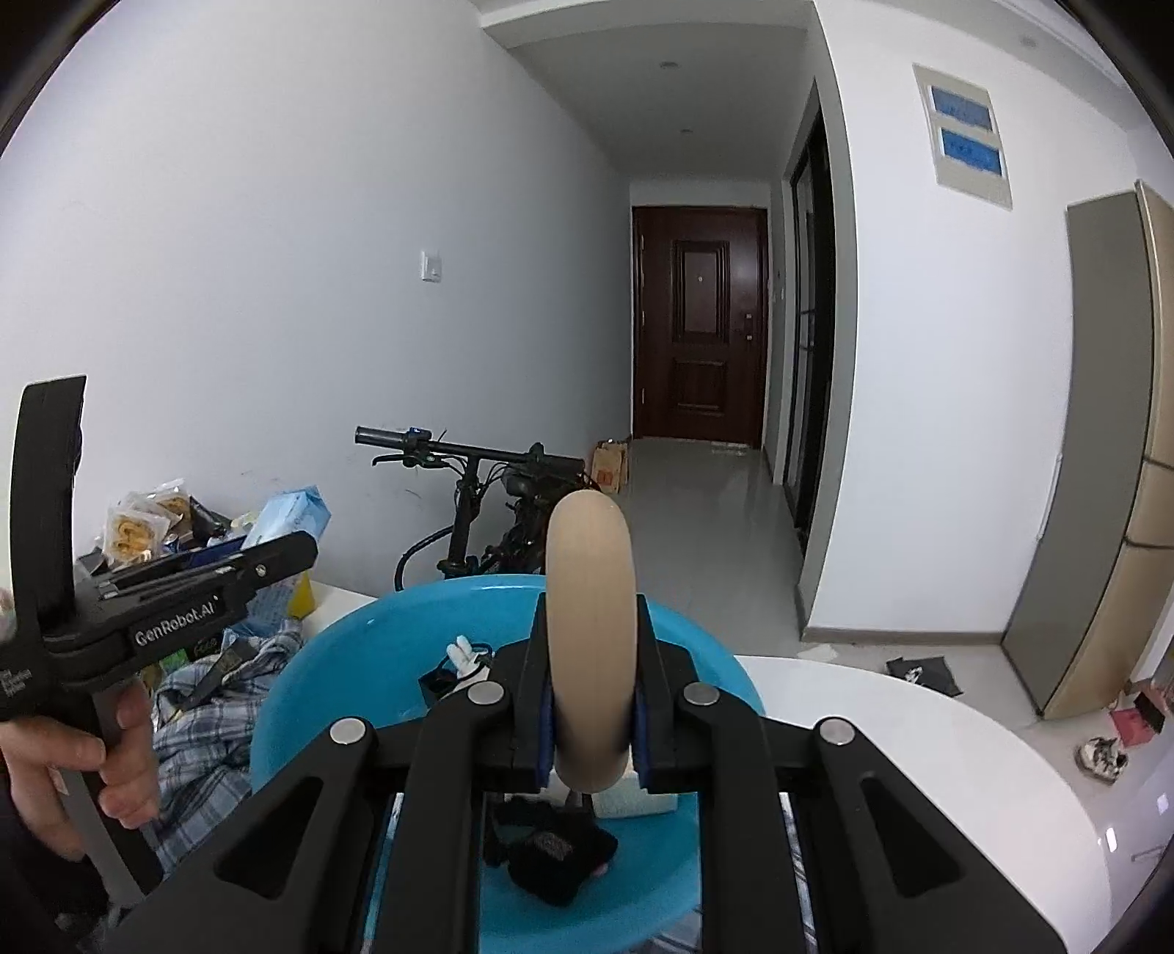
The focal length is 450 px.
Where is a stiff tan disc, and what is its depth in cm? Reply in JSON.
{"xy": [588, 544], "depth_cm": 7.9}
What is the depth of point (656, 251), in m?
3.601
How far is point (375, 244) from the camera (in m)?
0.962
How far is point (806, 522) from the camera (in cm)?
231.2
